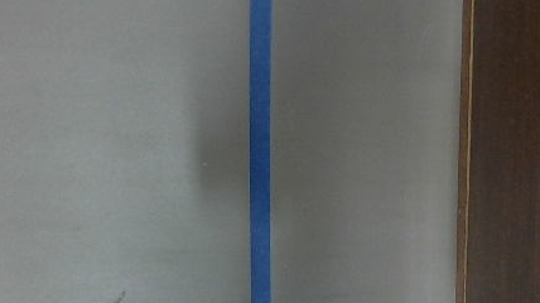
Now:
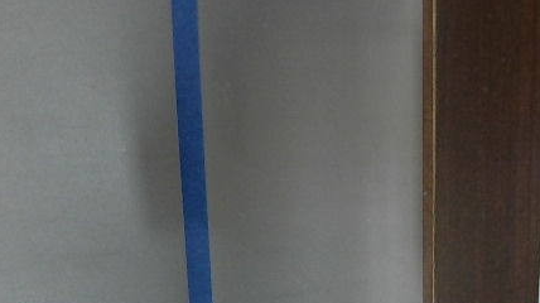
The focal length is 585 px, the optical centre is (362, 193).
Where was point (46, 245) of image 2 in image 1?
[136, 242]
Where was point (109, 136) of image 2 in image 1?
[193, 153]
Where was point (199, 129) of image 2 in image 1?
[267, 149]
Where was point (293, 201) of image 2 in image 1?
[343, 213]
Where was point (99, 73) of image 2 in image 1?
[188, 100]
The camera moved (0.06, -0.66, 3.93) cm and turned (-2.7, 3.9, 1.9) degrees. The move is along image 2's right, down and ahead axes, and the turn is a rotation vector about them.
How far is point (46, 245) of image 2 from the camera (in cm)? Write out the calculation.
Same point in image 1: (136, 242)
Lens distortion: small
Corrected for the turn = (136, 242) rotated by (2.7, -3.9, -1.9) degrees = (91, 224)
Parallax in x = 91 - 46 = 45 px
Pixels from centre = 91 - 362 = -271 px
Depth = (focal length * move right - pixels from centre * move ahead) / parallax = (585 * 0.06 - (-271) * 3.93) / 45 = (35.1 - (-1065.03)) / 45 = 1100.13 / 45 = 24.4 cm
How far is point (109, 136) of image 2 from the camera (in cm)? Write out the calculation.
Same point in image 1: (193, 153)
Lens distortion: small
Corrected for the turn = (193, 153) rotated by (2.7, -3.9, -1.9) degrees = (146, 130)
Parallax in x = 146 - 109 = 37 px
Pixels from centre = 146 - 362 = -216 px
Depth = (focal length * move right - pixels from centre * move ahead) / parallax = (585 * 0.06 - (-216) * 3.93) / 37 = (35.1 - (-848.88)) / 37 = 883.98 / 37 = 23.9 cm
